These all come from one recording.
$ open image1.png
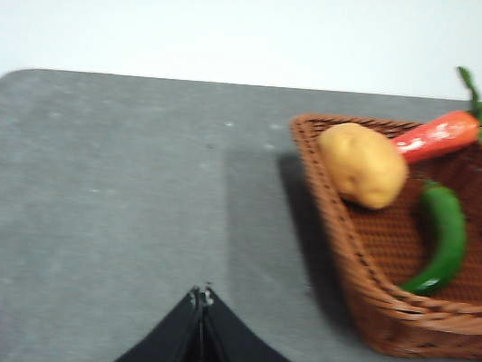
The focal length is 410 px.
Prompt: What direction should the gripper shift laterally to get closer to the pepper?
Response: right

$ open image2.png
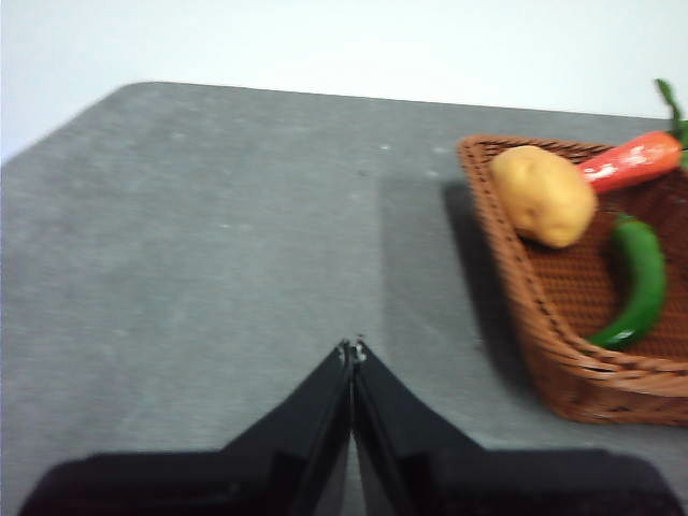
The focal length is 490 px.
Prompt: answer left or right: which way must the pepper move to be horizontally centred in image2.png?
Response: left

